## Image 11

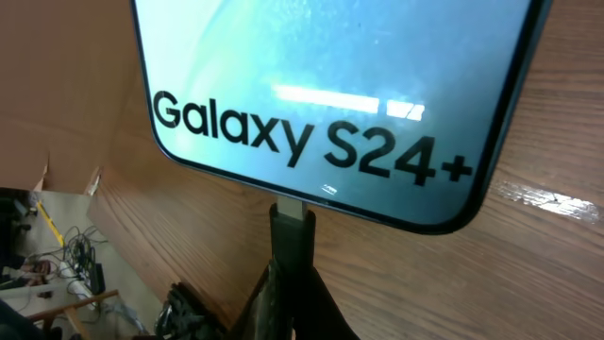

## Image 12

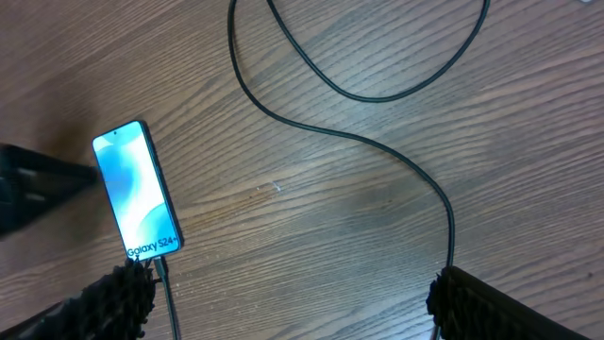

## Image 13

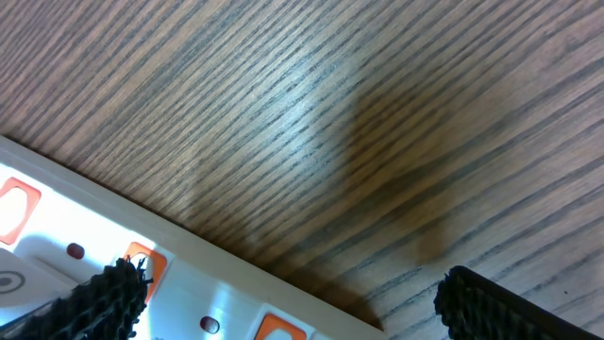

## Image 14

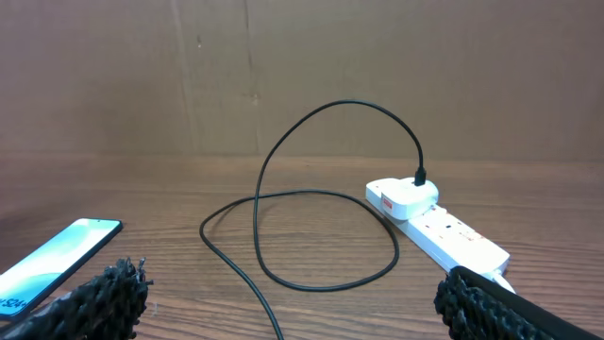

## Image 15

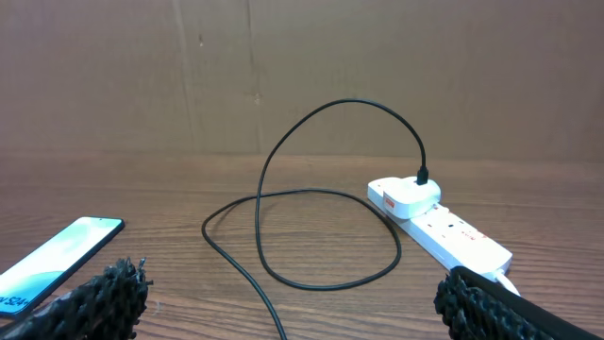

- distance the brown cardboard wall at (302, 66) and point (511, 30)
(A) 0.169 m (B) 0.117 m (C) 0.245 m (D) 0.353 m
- (D) 0.353 m
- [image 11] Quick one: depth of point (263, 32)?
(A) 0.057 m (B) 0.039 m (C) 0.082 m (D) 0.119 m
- (A) 0.057 m
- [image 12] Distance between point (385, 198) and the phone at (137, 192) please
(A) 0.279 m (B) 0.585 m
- (A) 0.279 m
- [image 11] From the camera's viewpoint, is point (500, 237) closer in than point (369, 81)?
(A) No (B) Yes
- (A) No
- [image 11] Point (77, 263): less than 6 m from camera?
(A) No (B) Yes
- (B) Yes
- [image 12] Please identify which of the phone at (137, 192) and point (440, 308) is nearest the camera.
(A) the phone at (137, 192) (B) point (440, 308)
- (B) point (440, 308)
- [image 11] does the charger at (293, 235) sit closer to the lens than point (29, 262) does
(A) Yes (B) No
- (A) Yes
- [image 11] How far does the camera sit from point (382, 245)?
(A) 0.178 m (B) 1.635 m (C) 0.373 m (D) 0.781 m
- (C) 0.373 m
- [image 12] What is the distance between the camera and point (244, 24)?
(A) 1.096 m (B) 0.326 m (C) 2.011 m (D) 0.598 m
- (B) 0.326 m
